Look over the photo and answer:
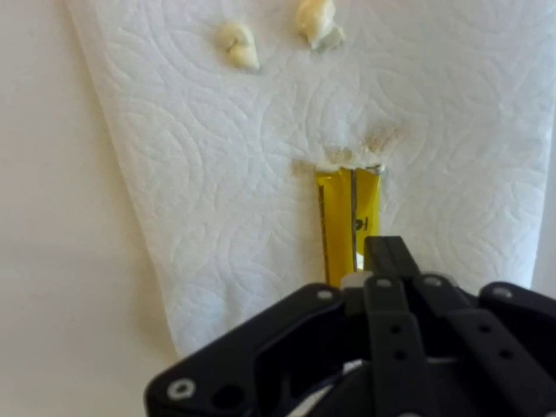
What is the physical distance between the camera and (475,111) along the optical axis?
0.167 meters

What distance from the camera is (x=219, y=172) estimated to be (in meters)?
0.185

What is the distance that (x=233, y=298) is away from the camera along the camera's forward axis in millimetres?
207

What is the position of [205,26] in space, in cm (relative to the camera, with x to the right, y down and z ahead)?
(-2.7, -6.9, 16.3)

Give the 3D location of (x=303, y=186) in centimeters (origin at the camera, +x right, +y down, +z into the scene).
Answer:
(1.1, -0.9, 18.5)

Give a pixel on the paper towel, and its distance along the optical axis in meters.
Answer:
(214, 174), 0.185 meters

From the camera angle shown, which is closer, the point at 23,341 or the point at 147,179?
the point at 147,179

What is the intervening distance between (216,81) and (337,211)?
73 mm

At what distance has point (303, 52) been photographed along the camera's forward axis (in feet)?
0.542

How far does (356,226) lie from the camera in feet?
0.610

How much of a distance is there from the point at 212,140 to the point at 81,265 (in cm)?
9.0

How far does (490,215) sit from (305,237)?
8.3 centimetres

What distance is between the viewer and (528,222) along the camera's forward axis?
0.591 ft

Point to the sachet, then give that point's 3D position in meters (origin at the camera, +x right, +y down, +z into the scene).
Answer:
(339,226), at (0.027, 0.008, 0.187)

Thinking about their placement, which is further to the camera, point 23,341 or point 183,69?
point 23,341

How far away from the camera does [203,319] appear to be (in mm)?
212

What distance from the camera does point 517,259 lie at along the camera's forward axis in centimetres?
18.7

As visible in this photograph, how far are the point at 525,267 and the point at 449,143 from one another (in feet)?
0.233

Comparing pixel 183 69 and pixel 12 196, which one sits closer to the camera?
pixel 183 69
